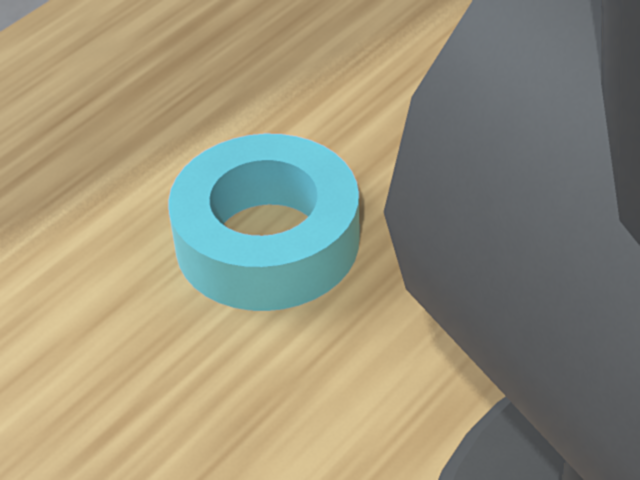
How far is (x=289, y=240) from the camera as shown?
1.208 feet

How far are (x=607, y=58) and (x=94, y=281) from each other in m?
0.24

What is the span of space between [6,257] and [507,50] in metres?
0.24

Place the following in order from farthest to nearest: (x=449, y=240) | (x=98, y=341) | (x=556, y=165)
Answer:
1. (x=98, y=341)
2. (x=449, y=240)
3. (x=556, y=165)

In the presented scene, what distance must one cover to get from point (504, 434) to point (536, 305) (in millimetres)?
114

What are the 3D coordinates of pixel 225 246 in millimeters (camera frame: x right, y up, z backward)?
(-27, -2, -368)

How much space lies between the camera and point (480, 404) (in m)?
0.35

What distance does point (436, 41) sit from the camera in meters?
0.46

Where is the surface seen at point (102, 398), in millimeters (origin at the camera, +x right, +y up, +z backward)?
(-60, -44, -356)

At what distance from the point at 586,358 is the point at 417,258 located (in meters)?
0.04

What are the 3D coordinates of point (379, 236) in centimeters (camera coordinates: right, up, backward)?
(1.8, 0.1, -39.5)

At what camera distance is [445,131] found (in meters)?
0.20

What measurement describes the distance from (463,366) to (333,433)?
0.138 ft

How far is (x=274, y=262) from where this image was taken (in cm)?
36.3

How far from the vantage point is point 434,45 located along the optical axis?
18.06 inches

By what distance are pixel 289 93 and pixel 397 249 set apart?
22.3cm

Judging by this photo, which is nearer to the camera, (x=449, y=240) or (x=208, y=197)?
(x=449, y=240)

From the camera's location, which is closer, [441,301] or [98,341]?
[441,301]

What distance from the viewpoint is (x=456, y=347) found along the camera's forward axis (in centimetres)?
36.4

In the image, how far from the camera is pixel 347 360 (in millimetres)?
362

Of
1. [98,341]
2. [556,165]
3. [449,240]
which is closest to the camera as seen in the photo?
[556,165]

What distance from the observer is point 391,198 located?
0.22m
